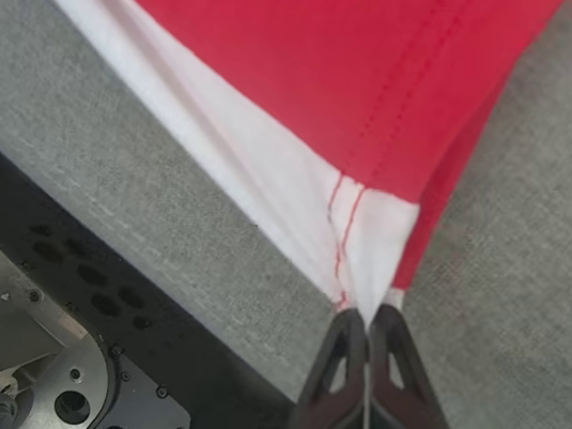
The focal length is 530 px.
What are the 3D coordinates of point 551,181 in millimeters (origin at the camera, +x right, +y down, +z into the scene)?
(67, -9, 128)

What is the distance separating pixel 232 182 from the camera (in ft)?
0.44

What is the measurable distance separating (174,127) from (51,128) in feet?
0.17

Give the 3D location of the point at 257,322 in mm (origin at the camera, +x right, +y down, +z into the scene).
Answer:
(-8, 31, 152)

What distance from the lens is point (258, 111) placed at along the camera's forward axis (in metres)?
0.14

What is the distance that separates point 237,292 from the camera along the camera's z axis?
0.15m

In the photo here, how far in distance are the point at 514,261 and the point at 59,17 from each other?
14.5 centimetres

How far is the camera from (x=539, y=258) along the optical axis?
130 mm

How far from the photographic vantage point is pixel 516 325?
13.3 centimetres

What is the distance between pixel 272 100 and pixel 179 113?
0.02m

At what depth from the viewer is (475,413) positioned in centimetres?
13.7

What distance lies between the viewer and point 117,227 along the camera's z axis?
0.549 ft

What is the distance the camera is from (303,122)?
0.13m

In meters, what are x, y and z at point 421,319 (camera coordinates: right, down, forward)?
(0.037, 0.029, 0.139)

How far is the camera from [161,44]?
143mm
